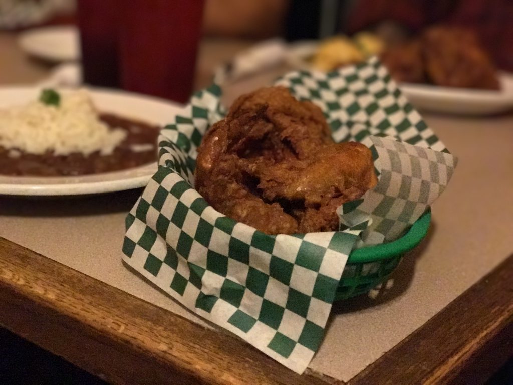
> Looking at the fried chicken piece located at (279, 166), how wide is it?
0.141 meters.
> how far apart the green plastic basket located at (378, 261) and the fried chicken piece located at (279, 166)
0.112 meters.
